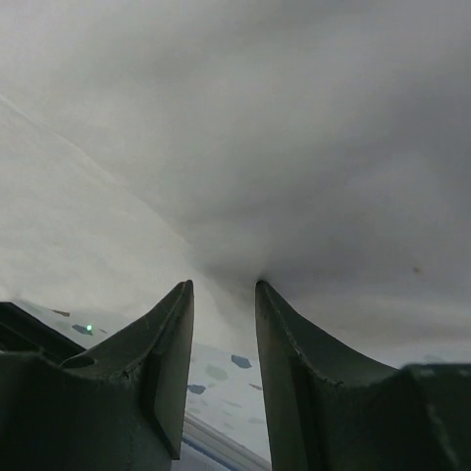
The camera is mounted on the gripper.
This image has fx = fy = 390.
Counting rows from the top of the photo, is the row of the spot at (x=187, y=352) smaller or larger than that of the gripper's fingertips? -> larger
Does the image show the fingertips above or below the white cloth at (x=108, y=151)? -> below
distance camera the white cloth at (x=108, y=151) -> about 132mm
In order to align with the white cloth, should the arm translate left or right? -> left
